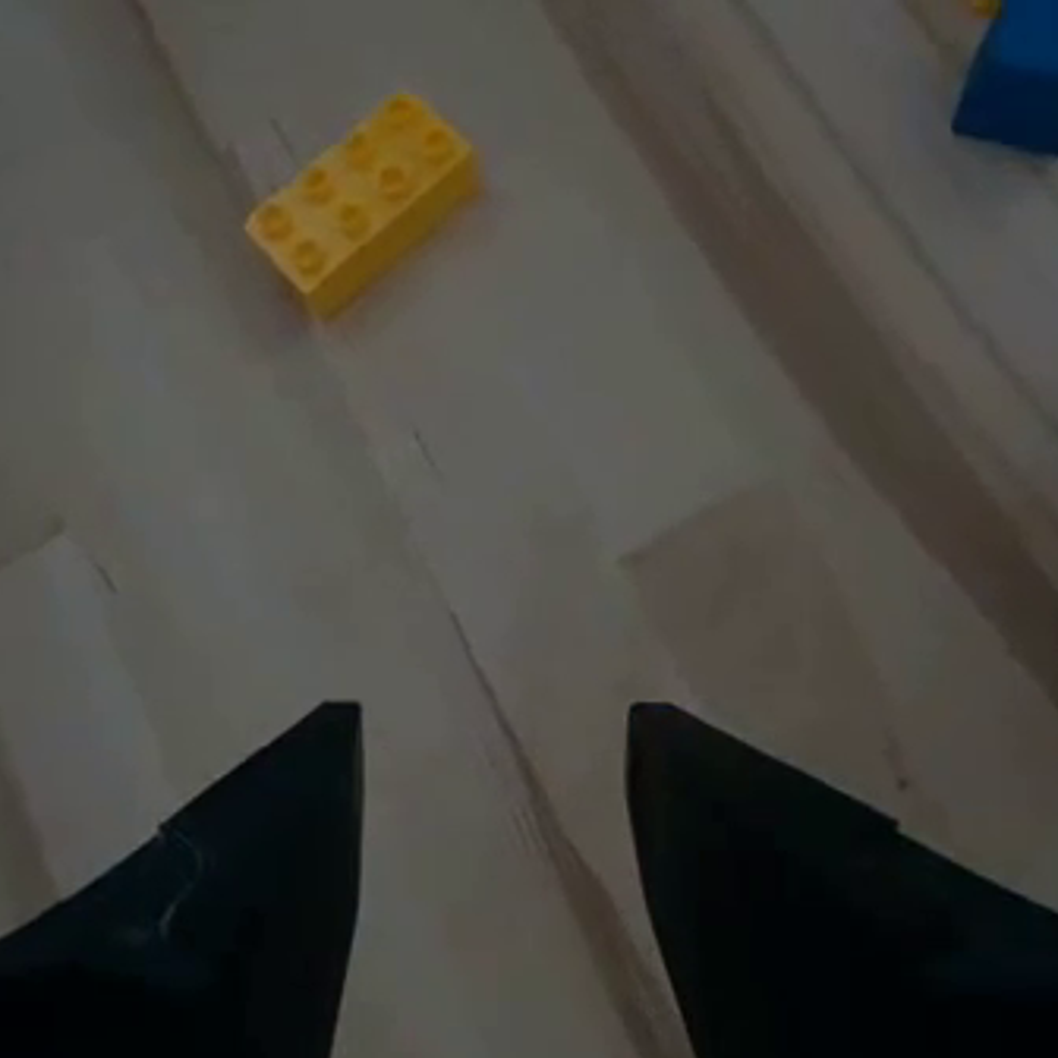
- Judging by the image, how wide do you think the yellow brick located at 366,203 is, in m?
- about 0.036 metres
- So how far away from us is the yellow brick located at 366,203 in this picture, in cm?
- about 29.2 centimetres
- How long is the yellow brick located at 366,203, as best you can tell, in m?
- about 0.063 metres
